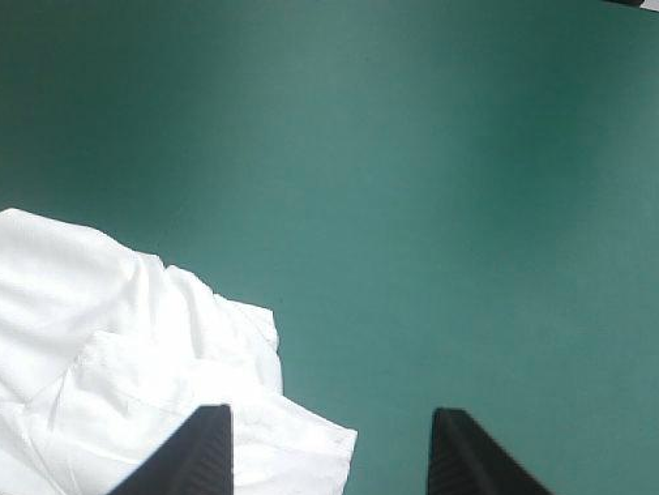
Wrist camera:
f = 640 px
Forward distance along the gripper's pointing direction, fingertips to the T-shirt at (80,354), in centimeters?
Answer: 27.3 centimeters or so.
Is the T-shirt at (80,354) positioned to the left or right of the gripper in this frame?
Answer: Hmm, left.
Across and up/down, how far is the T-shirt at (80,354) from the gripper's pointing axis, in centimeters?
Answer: Move the gripper 16.1 centimeters left and 11.8 centimeters down.
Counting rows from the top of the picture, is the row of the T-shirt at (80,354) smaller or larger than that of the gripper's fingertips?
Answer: The row number is smaller for the T-shirt at (80,354).
